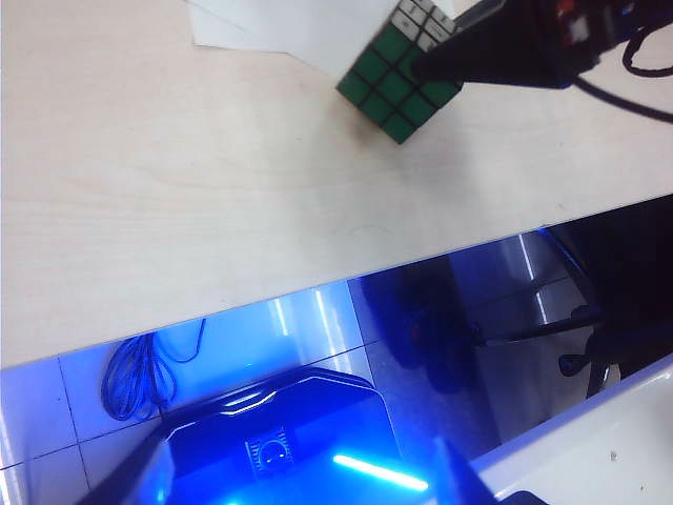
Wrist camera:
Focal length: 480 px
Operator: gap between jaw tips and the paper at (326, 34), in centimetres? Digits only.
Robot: 31.6
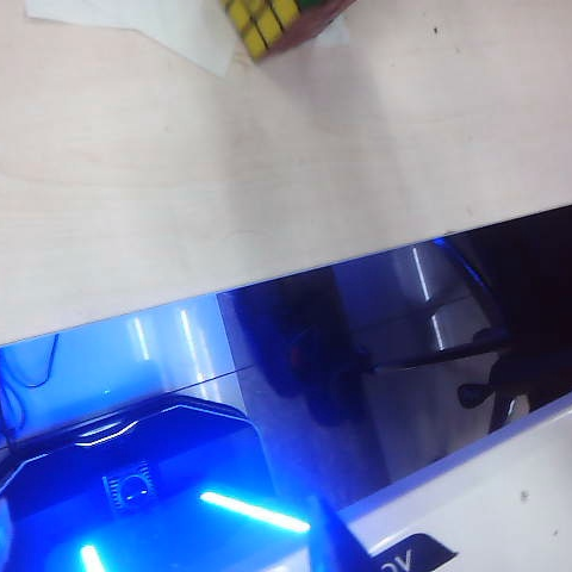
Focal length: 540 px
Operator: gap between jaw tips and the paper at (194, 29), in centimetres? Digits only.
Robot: 30.6
